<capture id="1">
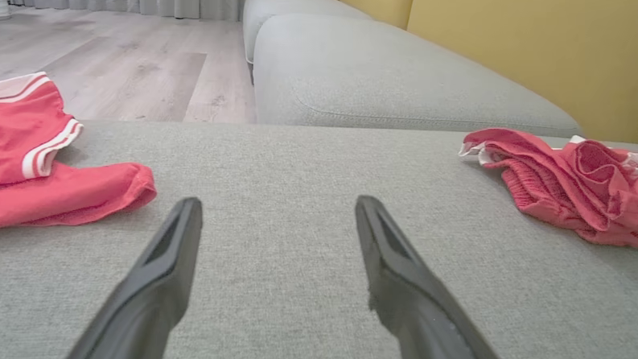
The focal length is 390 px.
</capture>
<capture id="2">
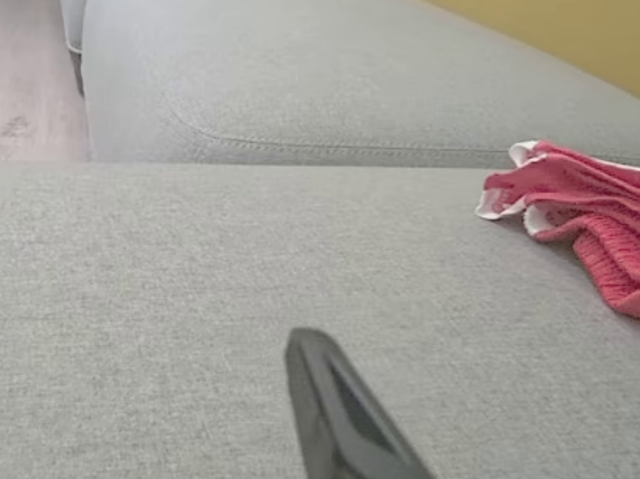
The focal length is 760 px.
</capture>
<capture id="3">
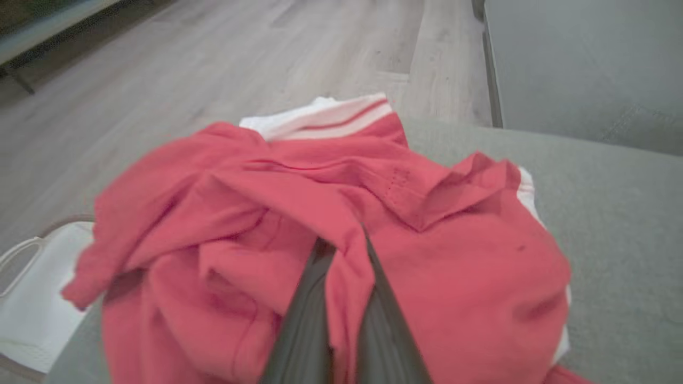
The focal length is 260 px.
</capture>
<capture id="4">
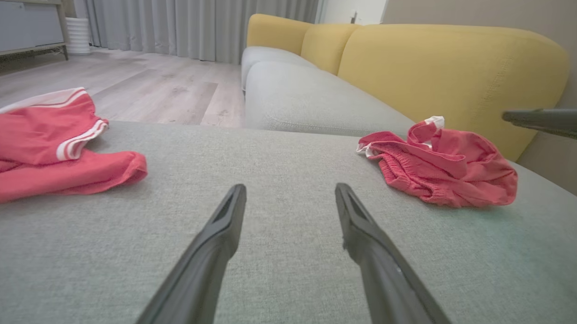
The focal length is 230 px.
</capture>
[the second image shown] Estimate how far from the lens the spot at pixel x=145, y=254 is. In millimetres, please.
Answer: Roughly 321mm.
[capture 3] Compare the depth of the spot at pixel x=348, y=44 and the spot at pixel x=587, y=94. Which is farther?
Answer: The spot at pixel x=348, y=44, by depth.
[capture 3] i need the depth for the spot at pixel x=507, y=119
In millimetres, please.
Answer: The depth is 554mm.
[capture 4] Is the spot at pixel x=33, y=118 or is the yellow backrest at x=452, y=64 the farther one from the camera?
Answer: The yellow backrest at x=452, y=64 is deeper.
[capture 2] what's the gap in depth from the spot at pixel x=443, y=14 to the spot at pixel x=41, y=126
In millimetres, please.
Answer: 358mm farther.
